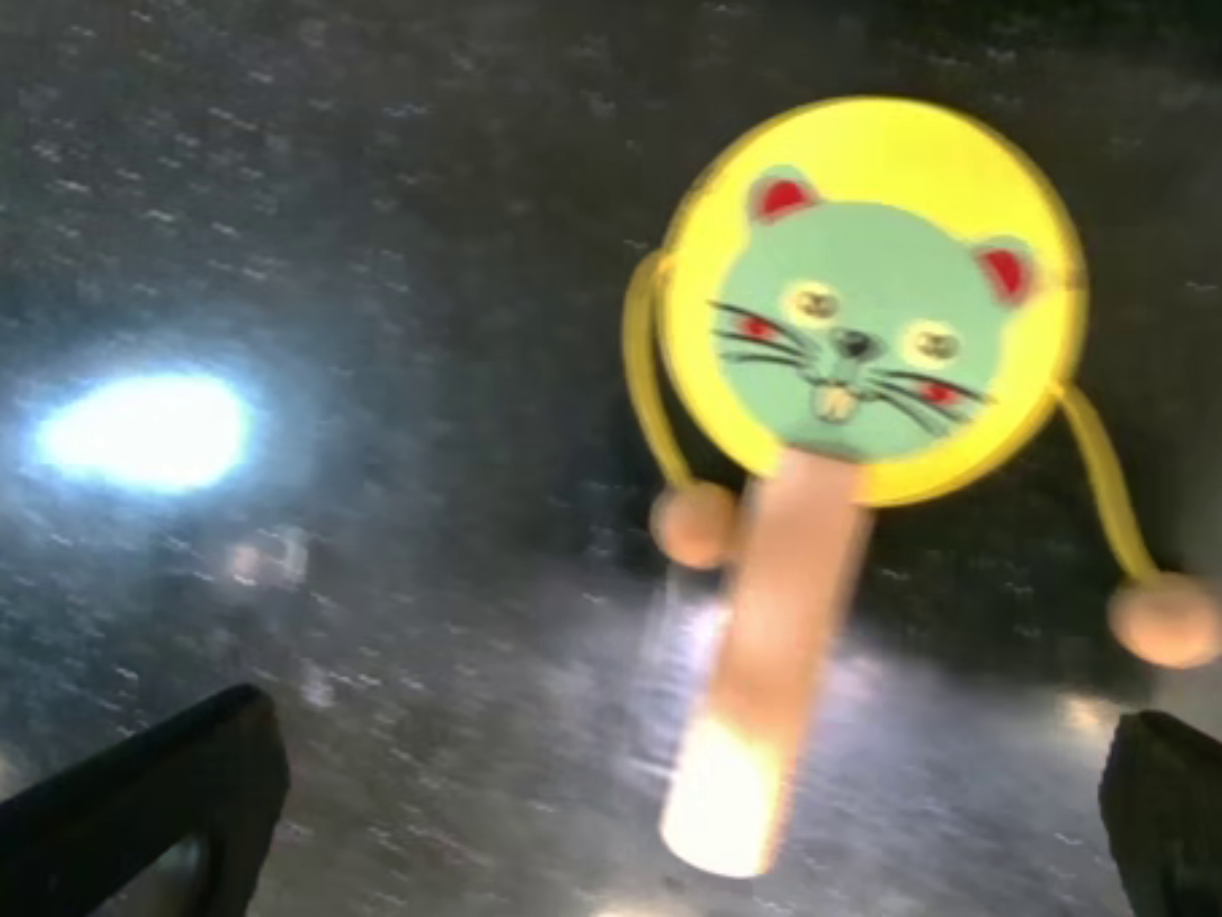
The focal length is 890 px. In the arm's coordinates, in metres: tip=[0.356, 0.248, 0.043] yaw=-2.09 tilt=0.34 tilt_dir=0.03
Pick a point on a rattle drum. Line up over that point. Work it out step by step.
Rattle drum: at (869, 300)
Where the gripper would land: (728, 657)
Error right in the image ≈ 0.015 m
Error up in the image ≈ 0.046 m
Image right, in the arm's axes = (cos(yaw), sin(yaw)) = (cos(-2.09), sin(-2.09)) = (-0.496, -0.868)
Image up, in the arm's axes = (-sin(yaw), cos(yaw)) = (0.868, -0.496)
Move = error right * image right + error up * image up = 0.015 * (-0.496, -0.868) + 0.046 * (0.868, -0.496) = (0.032, -0.036) m
Target = tip + move = (0.356, 0.248) + (0.032, -0.036) = (0.388, 0.212) m
Length of the move = sqrt(0.032^2 + (-0.036)^2) = 0.048 m
Lined up to begin with (within 0.02 m)? 0.048 >= 0.02, so no
